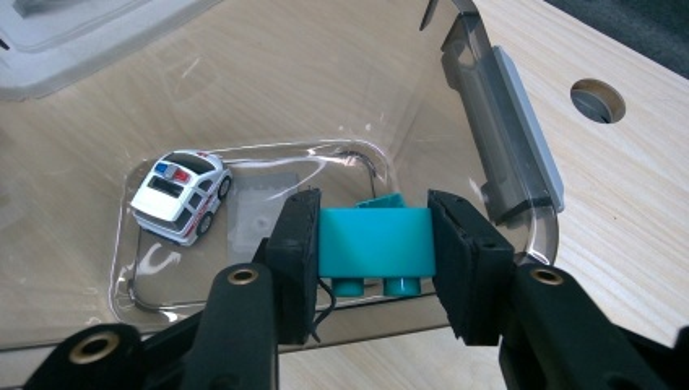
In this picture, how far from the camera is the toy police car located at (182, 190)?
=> ~0.210 meters
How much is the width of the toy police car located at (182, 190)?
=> ~0.046 meters
